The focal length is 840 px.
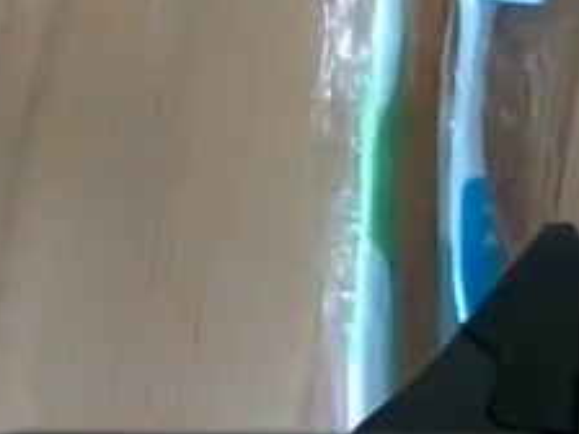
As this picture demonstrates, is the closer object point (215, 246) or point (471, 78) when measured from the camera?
point (471, 78)

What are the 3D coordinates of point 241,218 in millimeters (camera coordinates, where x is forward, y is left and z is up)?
(182, 9, 0)

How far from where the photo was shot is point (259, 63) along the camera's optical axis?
181 millimetres

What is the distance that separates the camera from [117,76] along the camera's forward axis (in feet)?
0.621

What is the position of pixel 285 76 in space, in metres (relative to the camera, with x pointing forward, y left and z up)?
(0.180, 0.000, 0.030)

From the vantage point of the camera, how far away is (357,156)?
16.8 cm

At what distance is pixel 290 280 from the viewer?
7.05 inches

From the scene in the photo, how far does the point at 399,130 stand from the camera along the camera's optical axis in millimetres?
169

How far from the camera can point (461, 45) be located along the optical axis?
0.162 metres

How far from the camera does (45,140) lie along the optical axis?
0.634ft

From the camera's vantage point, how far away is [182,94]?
18.6 centimetres

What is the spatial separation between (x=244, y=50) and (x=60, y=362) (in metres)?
0.074

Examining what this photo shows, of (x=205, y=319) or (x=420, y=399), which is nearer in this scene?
(x=420, y=399)

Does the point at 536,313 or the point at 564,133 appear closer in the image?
the point at 536,313

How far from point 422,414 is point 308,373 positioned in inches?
4.60

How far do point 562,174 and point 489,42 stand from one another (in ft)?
0.101

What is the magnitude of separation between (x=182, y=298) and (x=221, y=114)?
3.9 centimetres

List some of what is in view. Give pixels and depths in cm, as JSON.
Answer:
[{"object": "blue-handled toothbrush", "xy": [469, 58], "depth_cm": 16.1}]
